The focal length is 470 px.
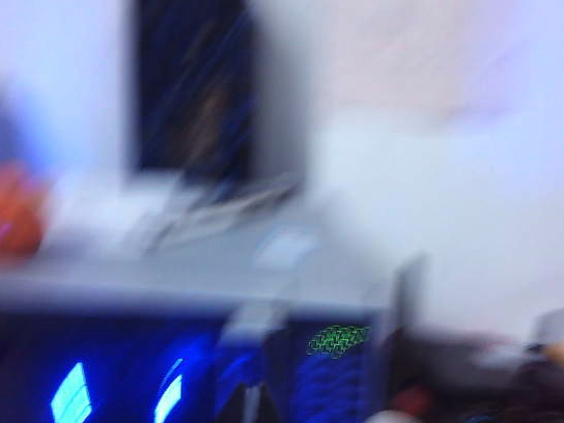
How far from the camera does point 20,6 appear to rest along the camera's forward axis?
0.891m

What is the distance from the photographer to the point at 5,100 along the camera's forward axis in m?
0.944

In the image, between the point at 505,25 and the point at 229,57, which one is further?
the point at 229,57

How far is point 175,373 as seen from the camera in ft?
1.289

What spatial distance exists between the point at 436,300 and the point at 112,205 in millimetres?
551

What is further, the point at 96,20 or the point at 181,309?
the point at 96,20

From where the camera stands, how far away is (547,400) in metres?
0.573

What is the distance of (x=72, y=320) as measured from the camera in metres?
0.381

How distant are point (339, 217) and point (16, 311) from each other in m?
0.511

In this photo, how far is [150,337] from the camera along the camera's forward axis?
38.4cm

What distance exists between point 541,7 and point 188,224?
595 millimetres

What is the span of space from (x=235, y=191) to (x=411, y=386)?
1.413 feet

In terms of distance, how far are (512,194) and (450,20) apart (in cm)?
29.0

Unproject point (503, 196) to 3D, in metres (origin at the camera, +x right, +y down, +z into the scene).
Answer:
(0.358, -0.024, 0.756)

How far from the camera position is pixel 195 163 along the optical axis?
841 millimetres

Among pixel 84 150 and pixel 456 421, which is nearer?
pixel 456 421

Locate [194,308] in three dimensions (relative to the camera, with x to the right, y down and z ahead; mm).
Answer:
(-71, 79, 386)

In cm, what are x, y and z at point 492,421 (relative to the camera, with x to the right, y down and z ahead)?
(25.1, 24.9, 55.9)

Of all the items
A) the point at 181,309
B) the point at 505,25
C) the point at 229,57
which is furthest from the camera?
the point at 229,57

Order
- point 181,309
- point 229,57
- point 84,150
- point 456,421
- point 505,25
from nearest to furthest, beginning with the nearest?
point 181,309 < point 456,421 < point 505,25 < point 229,57 < point 84,150

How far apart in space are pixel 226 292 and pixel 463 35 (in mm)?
540

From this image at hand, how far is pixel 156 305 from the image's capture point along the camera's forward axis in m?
0.388

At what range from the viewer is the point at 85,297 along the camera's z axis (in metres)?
0.395
